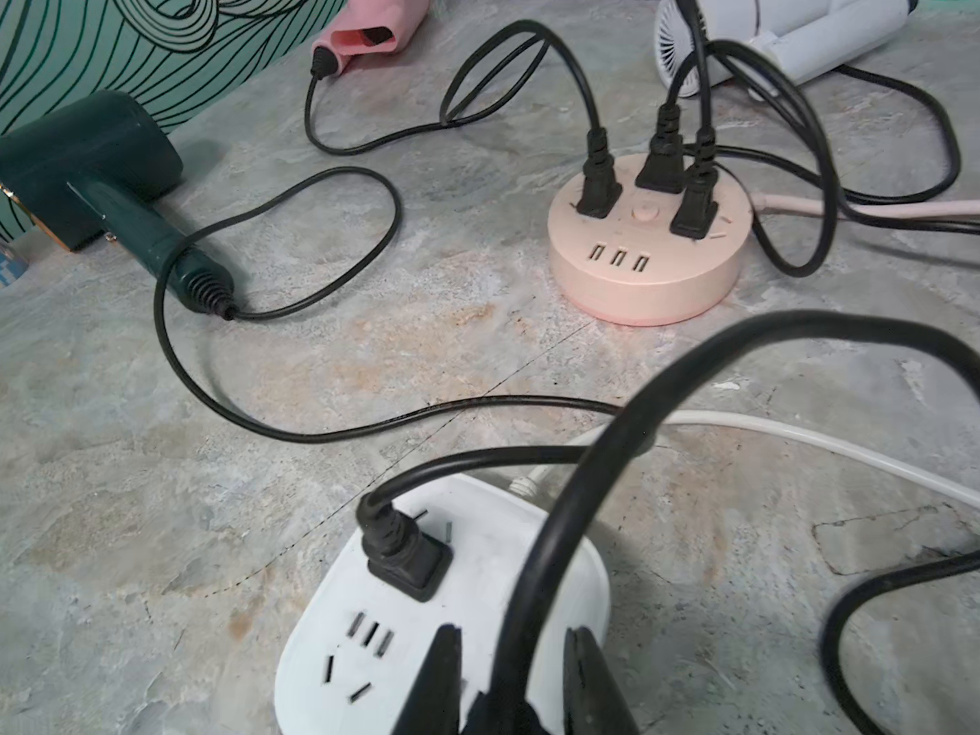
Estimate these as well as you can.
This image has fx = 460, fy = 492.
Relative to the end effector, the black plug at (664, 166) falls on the right.
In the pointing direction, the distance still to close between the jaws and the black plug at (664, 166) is 21.5 cm.
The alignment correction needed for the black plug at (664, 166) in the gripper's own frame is 8.3 cm right and 7.8 cm up.
